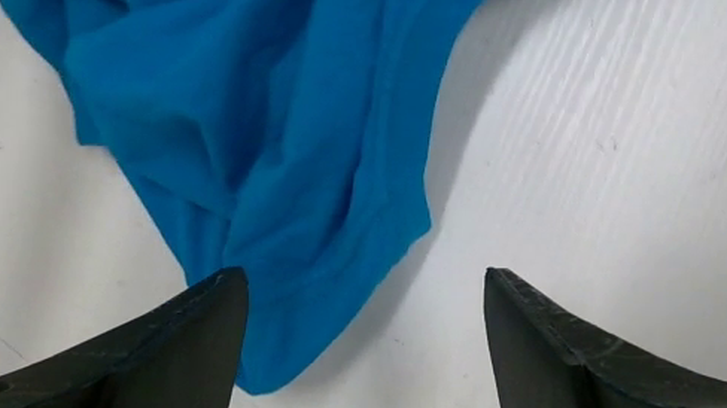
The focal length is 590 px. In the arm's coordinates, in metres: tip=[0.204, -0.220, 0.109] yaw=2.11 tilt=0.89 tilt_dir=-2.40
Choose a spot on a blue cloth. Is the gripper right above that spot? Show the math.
Blue cloth: pixel (246, 15)
Where the gripper would land: (426, 249)
Offset right in the image ≈ -0.054 m
Offset up in the image ≈ 0.086 m
Image right, in the arm's axes = (cos(yaw), sin(yaw)) = (cos(2.11), sin(2.11)) = (-0.513, 0.858)
Image up, in the arm's axes = (-sin(yaw), cos(yaw)) = (-0.858, -0.513)
Move = offset right × image right + offset up × image up = -0.054 × (-0.513, 0.858) + 0.086 × (-0.858, -0.513) = (-0.046, -0.090) m
Goal = tip + move = (0.204, -0.220) + (-0.046, -0.090) = (0.158, -0.310) m
Distance to move = √((-0.046)² + (-0.090)²) = 0.101 m
Lined up (within 0.02 m)? 0.101 ≥ 0.02, so no
